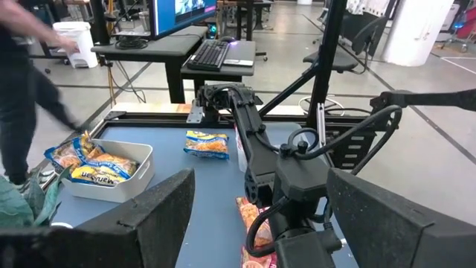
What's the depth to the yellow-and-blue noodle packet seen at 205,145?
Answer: About 69.8 cm from the camera.
